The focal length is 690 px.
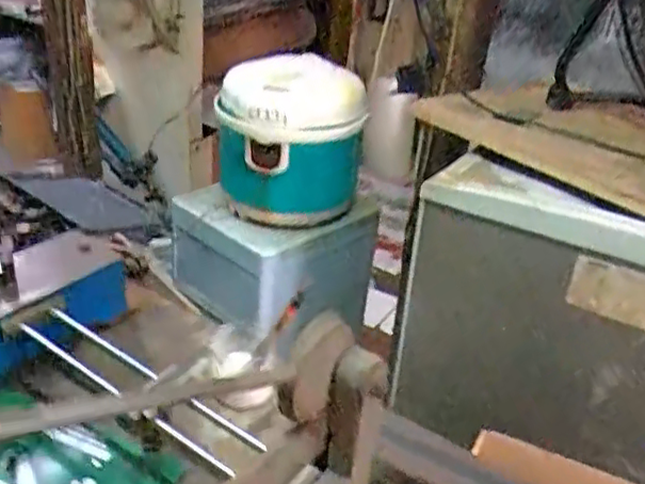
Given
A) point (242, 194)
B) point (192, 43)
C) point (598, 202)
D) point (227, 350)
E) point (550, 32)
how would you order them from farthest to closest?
point (192, 43) → point (242, 194) → point (550, 32) → point (227, 350) → point (598, 202)

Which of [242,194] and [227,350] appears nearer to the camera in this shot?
[227,350]

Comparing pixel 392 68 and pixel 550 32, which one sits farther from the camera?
pixel 392 68

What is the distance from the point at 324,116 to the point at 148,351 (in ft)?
1.82

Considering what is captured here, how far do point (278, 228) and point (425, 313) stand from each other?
12.90 inches

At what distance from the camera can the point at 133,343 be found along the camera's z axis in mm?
1050

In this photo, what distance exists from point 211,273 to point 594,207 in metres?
0.72

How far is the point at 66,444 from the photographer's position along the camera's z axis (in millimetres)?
833

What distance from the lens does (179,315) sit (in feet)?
3.60

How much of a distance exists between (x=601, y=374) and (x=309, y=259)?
535 mm

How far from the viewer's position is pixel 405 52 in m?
1.37

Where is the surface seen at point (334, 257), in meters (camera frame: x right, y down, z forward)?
(0.022, 0.029, 1.315)

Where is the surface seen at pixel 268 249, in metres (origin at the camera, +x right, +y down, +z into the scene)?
(-0.097, 0.014, 1.237)

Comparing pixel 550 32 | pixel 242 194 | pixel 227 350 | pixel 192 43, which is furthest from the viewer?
pixel 192 43

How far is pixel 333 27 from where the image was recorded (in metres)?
1.18

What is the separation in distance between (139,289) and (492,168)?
24.37 inches

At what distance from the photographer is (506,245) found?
0.94 m

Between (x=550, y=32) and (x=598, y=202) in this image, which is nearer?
(x=598, y=202)

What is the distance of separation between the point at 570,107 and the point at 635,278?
0.41 metres

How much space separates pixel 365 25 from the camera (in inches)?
47.86

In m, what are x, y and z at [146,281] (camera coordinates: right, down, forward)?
(-0.305, 0.069, 1.190)

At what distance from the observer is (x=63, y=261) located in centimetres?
103.9

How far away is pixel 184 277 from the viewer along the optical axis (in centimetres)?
138.2
